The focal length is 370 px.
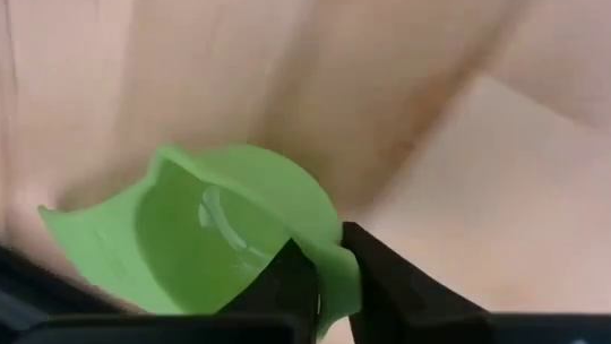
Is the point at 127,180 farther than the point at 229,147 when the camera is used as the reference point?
Yes

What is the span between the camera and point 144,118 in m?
0.126

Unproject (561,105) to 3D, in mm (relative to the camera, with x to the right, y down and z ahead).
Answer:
(65, -17, 94)

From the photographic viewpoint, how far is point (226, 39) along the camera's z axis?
0.349 feet

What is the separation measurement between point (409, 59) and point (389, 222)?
2.07 inches

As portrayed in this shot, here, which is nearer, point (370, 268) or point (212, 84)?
point (370, 268)

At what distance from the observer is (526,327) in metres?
0.036

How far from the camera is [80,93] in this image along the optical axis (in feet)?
0.419

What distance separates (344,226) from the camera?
0.104 meters

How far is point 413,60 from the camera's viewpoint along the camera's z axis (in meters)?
0.097

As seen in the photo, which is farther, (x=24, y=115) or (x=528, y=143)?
(x=24, y=115)

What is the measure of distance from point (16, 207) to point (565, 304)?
22.5 cm

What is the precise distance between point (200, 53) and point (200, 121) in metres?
0.022

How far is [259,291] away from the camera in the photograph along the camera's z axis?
2.54 inches

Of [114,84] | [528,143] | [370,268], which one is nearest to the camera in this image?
[370,268]

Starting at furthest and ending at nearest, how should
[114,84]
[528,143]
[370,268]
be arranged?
1. [114,84]
2. [528,143]
3. [370,268]

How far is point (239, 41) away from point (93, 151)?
76 millimetres

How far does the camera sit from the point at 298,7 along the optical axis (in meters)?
0.098

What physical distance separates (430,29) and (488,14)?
13mm

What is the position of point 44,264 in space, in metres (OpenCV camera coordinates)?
(-0.132, 0.046, 0.181)

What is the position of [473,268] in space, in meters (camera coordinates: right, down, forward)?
(0.056, 0.032, 0.123)

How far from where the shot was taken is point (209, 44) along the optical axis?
0.108 m
